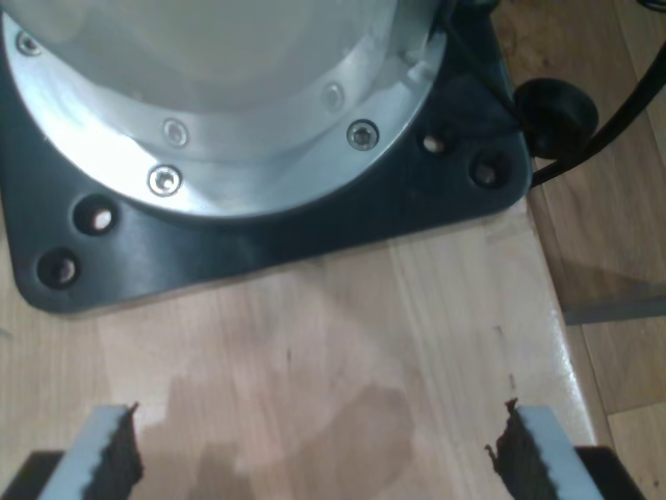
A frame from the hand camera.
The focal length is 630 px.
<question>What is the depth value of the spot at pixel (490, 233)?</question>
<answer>It's 0.180 m away.</answer>
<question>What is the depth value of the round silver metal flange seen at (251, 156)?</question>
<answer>It's 0.165 m away.</answer>
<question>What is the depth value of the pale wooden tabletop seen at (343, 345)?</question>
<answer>It's 0.175 m away.</answer>
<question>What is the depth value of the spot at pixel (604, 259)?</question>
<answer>It's 0.890 m away.</answer>
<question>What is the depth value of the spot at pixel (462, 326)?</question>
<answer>It's 0.177 m away.</answer>
